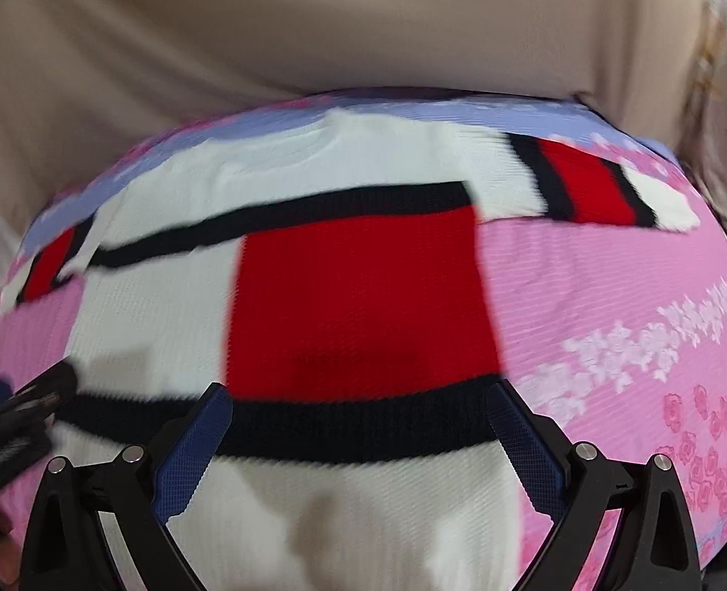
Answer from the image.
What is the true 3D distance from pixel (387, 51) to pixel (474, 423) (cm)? 49.7
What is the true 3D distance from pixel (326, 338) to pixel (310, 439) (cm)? 7.4
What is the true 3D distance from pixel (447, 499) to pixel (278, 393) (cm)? 13.4
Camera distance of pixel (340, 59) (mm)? 399
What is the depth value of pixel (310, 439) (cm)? 18.9
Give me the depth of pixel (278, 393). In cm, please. 20.7
